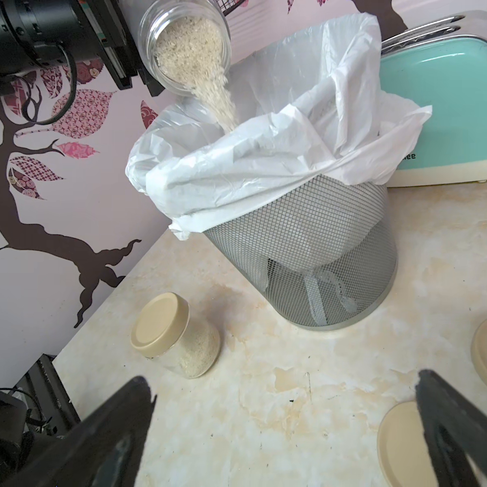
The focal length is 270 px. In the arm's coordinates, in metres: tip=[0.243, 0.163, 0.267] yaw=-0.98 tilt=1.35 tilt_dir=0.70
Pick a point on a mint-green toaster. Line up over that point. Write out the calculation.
Mint-green toaster: pixel (448, 105)
Where the gripper would land: below the picture
Error right in the picture ≈ 0.193 m
Error up in the picture ≈ 0.351 m
Picture right, in the arm's axes = (cos(yaw), sin(yaw)) = (cos(-0.98), sin(-0.98)) = (0.557, -0.830)
Picture up, in the arm's axes = (-sin(yaw), cos(yaw)) = (0.830, 0.557)
Move = error right × picture right + error up × picture up = 0.193 × (0.557, -0.830) + 0.351 × (0.830, 0.557) = (0.399, 0.035) m
Goal = tip + move = (0.243, 0.163) + (0.399, 0.035) = (0.642, 0.198) m
Distance to move = √(0.399² + 0.035²) = 0.401 m
Lined up before the move (within 0.02 m)? 0.401 ≥ 0.02, so no
